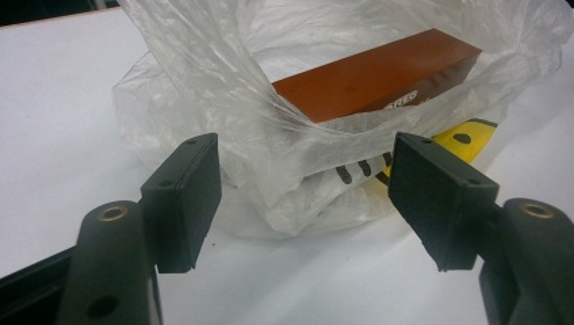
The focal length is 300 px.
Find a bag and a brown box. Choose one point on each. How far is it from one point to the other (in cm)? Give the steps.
Bag: pixel (302, 165), depth ~ 14.5 cm
Brown box: pixel (393, 76), depth ~ 20.5 cm
Gap in the image plane ~ 9.1 cm
Depth gap = 20.5 - 14.5 = 6.0 cm
Total distance = sqrt(gap in the image plane**2 + depth gap**2) = sqrt(9.1**2 + 6.0**2) = 10.9 cm
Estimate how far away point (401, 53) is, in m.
0.229
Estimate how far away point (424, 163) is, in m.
0.088
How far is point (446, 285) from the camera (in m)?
0.163
